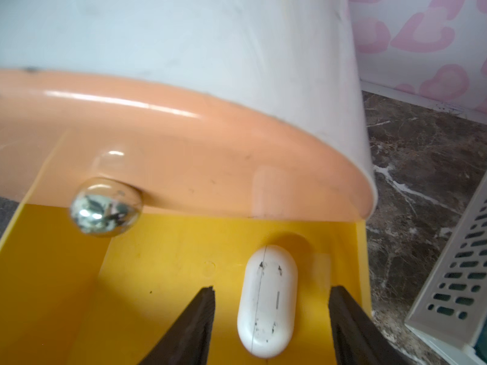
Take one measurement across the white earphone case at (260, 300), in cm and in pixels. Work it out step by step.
Physical size ≈ 3.9 cm
Edges: (240, 299), (295, 304)
Apparent size = √((295 − 240)² + (304 − 299)²) = 55 px
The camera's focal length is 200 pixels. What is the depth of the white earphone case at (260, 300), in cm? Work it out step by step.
Depth = focal length × physical size / apparent size = 200 × 3.9 / 55 = 14.2 cm
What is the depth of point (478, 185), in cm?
26.7
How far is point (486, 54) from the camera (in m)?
0.27
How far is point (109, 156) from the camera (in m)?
0.06
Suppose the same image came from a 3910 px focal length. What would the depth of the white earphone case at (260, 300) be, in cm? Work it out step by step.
Depth = focal length × physical size / apparent size = 3910 × 3.9 / 55 = 277.3 cm
